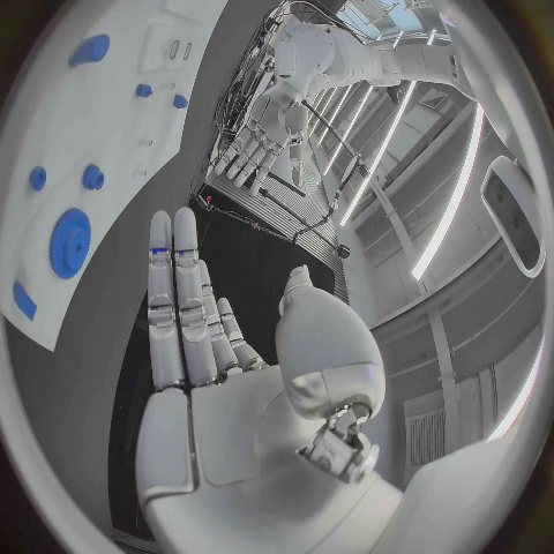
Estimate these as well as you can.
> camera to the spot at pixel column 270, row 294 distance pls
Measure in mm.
1056 millimetres
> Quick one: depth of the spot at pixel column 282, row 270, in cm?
117.0 centimetres
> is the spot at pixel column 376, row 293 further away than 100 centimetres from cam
yes
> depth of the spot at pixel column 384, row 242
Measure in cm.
254.1 centimetres
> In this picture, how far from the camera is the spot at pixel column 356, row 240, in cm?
284.2 centimetres
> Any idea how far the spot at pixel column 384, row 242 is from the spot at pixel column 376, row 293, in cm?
82.8 centimetres
